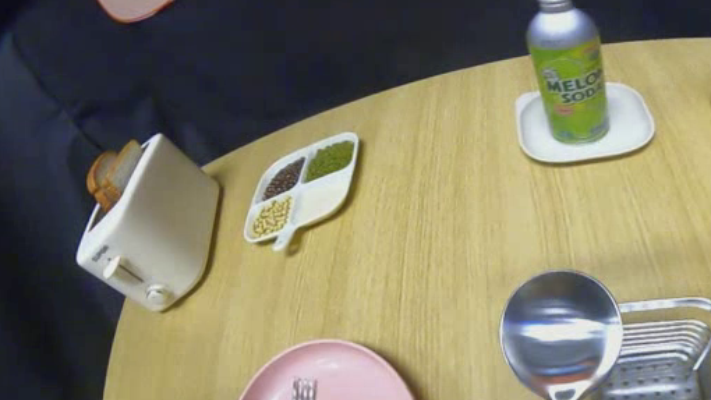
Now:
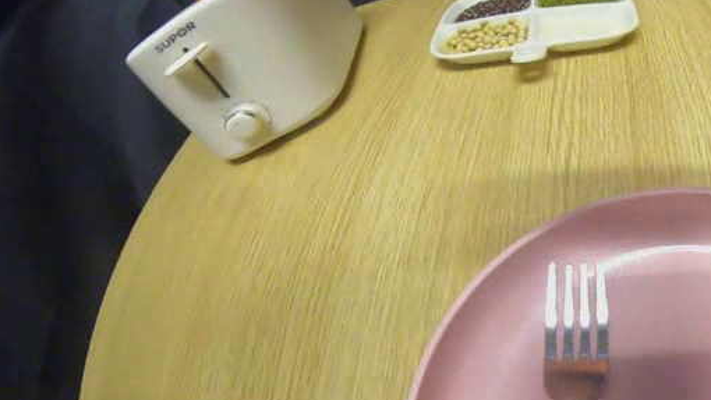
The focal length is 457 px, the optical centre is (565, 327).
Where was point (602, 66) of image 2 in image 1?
[328, 233]
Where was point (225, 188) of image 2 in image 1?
[159, 329]
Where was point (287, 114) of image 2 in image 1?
[179, 286]
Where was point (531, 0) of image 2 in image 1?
[302, 171]
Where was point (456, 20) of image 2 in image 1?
[262, 197]
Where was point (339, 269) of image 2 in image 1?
[213, 384]
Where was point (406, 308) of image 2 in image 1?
out of view
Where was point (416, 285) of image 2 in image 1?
[240, 391]
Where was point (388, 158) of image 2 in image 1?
[229, 316]
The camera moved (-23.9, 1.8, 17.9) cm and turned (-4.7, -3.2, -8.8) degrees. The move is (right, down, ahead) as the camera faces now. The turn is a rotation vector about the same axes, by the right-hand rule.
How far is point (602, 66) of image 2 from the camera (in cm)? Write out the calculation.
Same point in image 1: (328, 233)
Lens distortion: too large to triangulate
Estimated depth ~ 27.1 cm
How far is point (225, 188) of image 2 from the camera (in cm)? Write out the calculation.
Same point in image 1: (159, 329)
Lens distortion: too large to triangulate
Estimated depth ~ 28.4 cm
